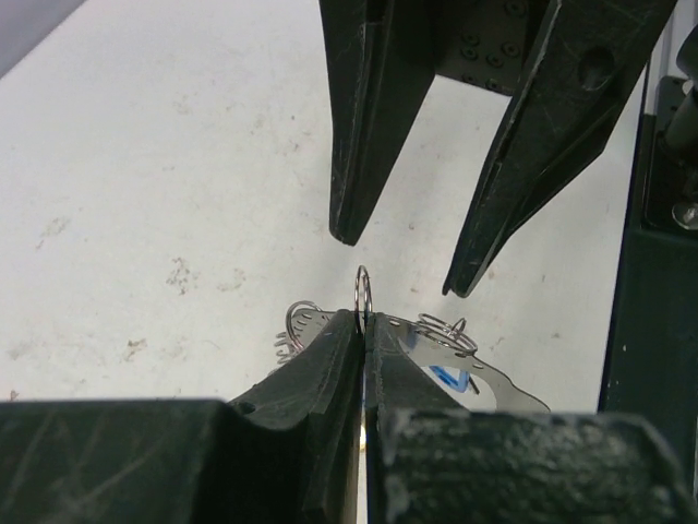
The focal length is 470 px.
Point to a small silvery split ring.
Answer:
[361,293]

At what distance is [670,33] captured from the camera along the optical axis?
51.7cm

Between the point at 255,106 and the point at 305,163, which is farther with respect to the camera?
the point at 255,106

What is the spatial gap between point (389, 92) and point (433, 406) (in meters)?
0.108

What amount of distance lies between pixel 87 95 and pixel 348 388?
574 mm

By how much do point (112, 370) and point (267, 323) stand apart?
12.5 cm

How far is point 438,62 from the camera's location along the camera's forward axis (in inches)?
7.04

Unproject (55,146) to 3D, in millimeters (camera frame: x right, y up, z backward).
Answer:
(-308, 121, -513)

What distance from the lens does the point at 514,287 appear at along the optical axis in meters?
0.380

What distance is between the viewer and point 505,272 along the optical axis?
0.387m

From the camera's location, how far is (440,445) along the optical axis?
3.2 centimetres

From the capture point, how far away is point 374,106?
0.144m

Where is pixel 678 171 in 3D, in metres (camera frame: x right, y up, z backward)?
(0.302, 0.082, -0.410)

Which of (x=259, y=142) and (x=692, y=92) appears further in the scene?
(x=259, y=142)

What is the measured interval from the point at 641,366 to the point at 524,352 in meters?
0.087

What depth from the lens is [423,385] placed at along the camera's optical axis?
86 millimetres

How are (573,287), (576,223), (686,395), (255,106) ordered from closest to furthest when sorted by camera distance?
(686,395) → (573,287) → (576,223) → (255,106)

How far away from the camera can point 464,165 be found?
0.447 metres
